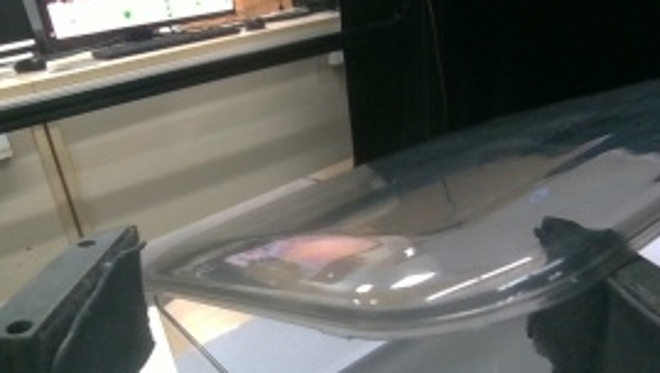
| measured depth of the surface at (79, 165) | 4.3 feet |
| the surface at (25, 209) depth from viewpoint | 4.0 feet |
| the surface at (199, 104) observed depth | 4.9 feet |
